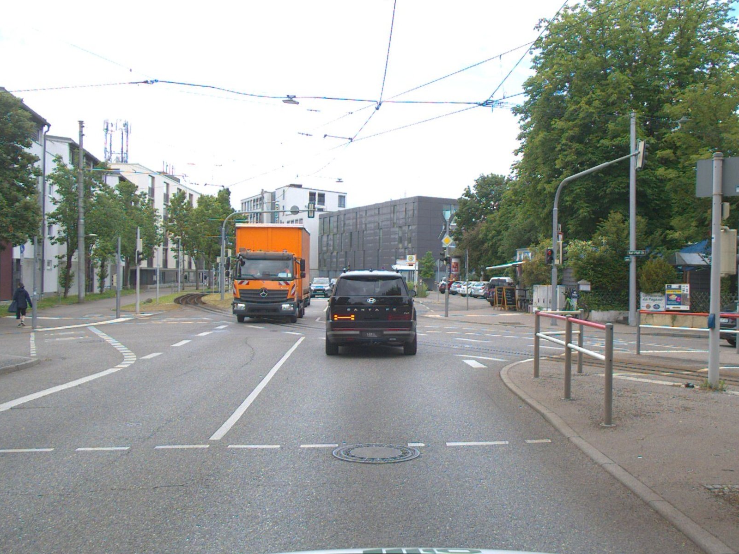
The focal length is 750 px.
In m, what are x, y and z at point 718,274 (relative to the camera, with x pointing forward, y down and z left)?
(32.16, -0.09, -15.17)

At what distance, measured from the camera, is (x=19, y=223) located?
29.5m

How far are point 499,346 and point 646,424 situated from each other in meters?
10.9

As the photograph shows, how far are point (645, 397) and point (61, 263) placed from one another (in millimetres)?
52571

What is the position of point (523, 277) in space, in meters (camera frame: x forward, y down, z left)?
(37.39, 0.00, -7.76)

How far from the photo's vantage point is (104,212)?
4769 centimetres

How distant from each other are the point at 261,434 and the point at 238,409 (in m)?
1.55

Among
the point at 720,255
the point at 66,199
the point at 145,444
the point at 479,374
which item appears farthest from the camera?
the point at 66,199

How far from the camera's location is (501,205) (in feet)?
232

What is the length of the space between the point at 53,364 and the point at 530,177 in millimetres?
33869

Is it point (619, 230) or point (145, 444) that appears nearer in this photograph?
point (145, 444)

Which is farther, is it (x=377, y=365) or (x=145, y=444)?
(x=377, y=365)

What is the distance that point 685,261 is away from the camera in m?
32.2

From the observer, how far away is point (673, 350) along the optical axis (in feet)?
59.8

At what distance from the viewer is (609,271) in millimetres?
32773

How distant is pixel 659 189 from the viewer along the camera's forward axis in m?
38.8

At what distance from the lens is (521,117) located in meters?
43.5

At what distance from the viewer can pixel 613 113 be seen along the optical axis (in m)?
38.2

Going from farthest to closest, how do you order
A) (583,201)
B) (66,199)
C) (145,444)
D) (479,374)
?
1. (66,199)
2. (583,201)
3. (479,374)
4. (145,444)

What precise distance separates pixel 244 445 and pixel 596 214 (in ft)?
123

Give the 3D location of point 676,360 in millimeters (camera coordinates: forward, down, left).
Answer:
(15008, 1618, -6233)

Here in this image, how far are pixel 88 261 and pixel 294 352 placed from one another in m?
42.4
